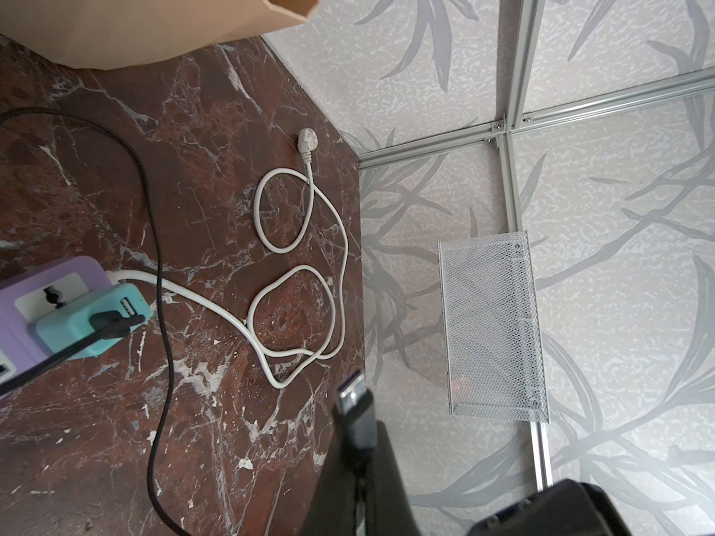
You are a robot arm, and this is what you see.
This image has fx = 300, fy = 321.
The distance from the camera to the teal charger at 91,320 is 6.5 inches.
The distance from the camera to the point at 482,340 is 26.3 inches.
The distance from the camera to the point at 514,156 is 28.1 inches.
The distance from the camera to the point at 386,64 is 22.3 inches.
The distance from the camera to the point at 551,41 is 20.7 inches.
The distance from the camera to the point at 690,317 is 22.7 inches.
